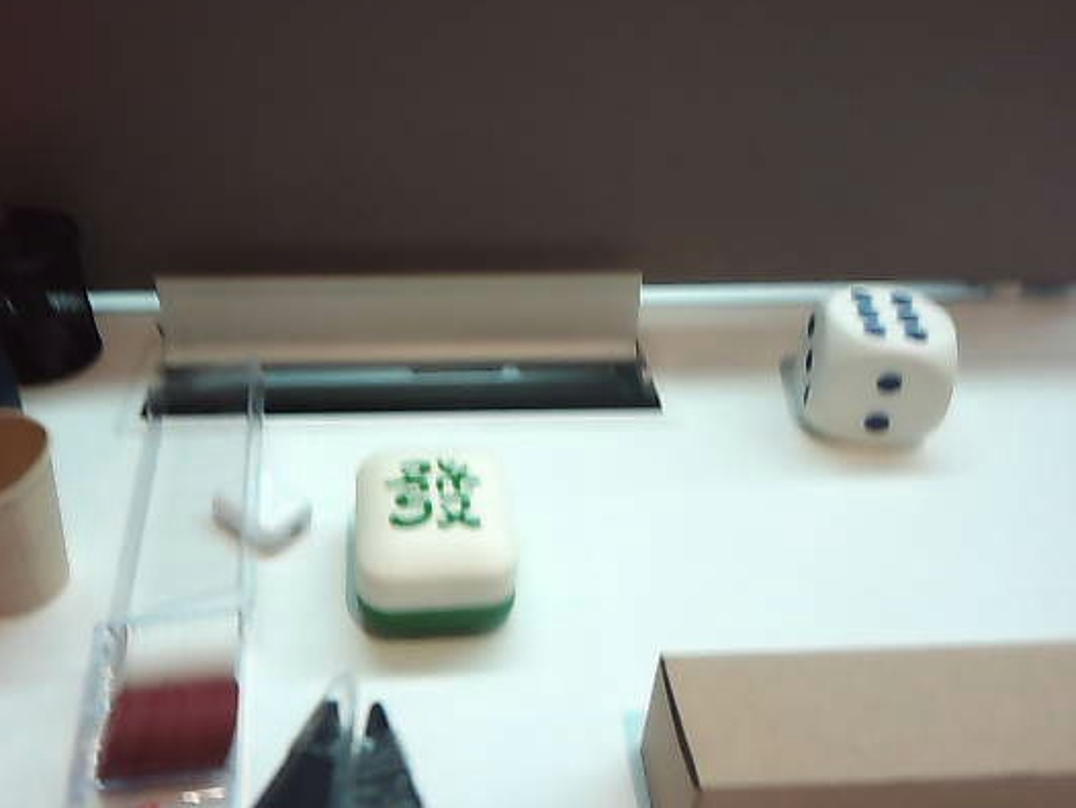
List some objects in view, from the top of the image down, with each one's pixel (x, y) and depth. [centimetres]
1. large white dice: [874, 365], 59.6 cm
2. small white plastic object: [283, 514], 55.4 cm

